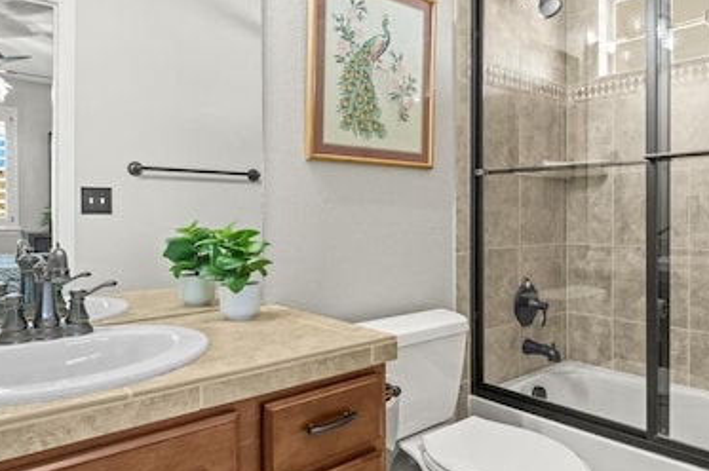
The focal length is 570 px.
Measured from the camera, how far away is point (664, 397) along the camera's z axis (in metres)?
1.79

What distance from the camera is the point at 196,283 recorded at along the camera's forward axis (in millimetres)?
1547

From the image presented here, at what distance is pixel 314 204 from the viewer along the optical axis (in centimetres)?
189

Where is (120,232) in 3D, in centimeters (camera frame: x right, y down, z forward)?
(-56, -1, 151)

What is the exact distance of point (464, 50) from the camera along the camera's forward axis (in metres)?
2.31

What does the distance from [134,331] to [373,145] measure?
105 centimetres

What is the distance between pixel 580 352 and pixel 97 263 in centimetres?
179

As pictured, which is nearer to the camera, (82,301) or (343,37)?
(82,301)

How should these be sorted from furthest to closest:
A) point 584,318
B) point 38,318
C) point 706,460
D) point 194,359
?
point 584,318, point 706,460, point 38,318, point 194,359

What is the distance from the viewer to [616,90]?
6.86ft

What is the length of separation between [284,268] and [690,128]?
58.3 inches

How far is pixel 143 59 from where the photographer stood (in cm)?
152

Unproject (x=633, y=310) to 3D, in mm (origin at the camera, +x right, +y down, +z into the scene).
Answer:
(1069, 289, 2041)

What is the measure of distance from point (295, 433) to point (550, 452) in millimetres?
833

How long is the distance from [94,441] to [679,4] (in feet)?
6.80

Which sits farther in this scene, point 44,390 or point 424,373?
point 424,373

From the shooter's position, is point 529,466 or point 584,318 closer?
point 529,466

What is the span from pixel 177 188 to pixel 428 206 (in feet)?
3.22

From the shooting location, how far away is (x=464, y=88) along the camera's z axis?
2.31 metres

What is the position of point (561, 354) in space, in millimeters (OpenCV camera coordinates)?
(880, 503, 2310)

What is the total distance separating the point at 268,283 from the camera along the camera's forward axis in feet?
5.87

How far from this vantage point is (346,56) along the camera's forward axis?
194 centimetres

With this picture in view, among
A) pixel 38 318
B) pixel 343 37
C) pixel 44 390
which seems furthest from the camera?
pixel 343 37
